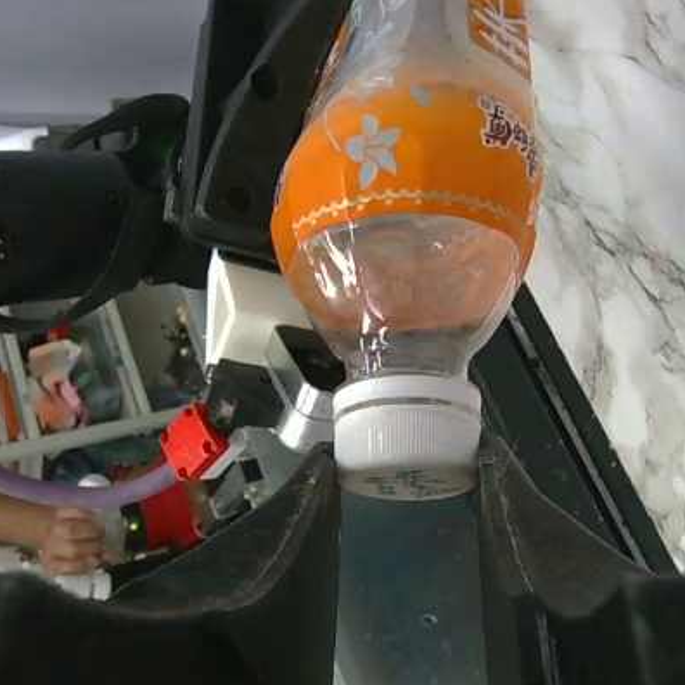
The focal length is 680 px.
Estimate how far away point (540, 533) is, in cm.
8.9
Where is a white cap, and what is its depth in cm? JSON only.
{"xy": [407, 443], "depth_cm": 12.5}
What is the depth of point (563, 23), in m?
0.400
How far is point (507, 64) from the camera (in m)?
0.144
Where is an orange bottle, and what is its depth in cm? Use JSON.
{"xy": [412, 166], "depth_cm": 12.4}
